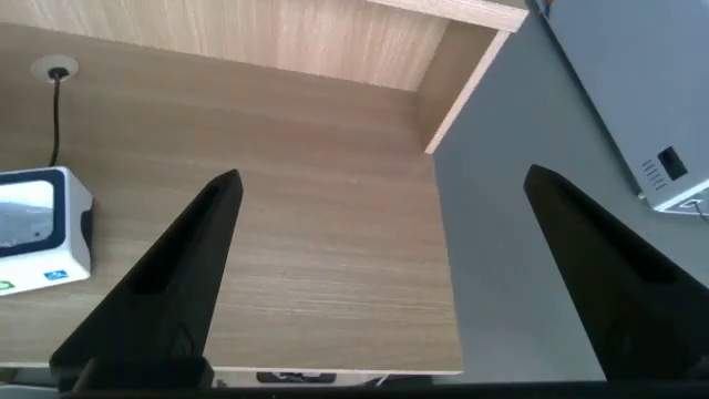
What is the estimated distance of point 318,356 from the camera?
416 millimetres

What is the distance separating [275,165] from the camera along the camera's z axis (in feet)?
1.775

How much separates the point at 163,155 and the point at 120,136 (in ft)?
0.212

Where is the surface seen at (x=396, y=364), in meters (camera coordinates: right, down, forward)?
(0.053, 0.201, 0.432)

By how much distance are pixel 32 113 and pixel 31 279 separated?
9.70 inches

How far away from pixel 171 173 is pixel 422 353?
1.332ft

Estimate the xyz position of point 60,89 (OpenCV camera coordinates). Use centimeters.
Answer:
(-41.7, -15.4, 51.1)

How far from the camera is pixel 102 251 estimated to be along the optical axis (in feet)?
1.365

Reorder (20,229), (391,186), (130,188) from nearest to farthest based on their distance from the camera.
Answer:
(20,229) < (130,188) < (391,186)

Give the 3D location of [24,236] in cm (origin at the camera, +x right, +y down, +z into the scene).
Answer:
(-33.2, 4.0, 36.2)

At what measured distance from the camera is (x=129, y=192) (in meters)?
0.460

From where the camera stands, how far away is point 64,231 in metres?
0.365

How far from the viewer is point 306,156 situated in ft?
1.855

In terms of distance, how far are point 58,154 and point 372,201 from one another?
16.70 inches

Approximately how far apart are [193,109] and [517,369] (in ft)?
4.189

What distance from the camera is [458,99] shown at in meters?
0.496

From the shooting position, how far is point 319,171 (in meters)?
0.557

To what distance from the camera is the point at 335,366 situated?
1.361ft

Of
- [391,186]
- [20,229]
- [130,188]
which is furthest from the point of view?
[391,186]

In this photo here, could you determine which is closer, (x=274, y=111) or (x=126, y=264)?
(x=126, y=264)

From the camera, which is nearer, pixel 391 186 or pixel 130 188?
pixel 130 188

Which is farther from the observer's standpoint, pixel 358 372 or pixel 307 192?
pixel 307 192

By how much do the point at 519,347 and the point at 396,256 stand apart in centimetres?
103.0
